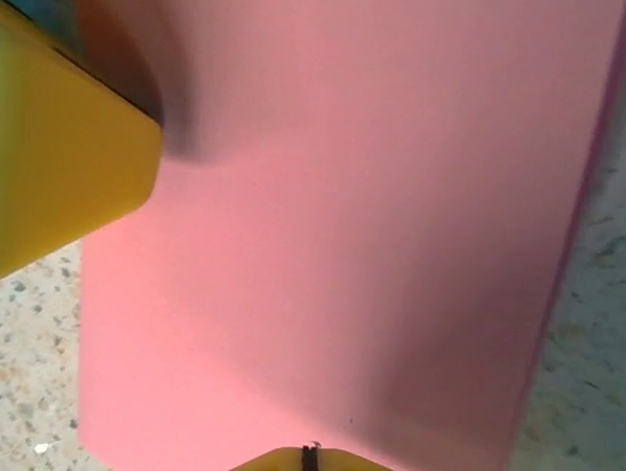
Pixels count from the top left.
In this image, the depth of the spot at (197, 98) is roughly 4.2 in.
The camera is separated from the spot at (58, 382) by 5.7 in.
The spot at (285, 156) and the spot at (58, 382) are 3.7 in apart.
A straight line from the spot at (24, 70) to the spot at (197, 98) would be 1.6 in long.
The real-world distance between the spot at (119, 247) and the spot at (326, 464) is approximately 2.8 in.
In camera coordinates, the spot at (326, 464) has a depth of 3.2 in.
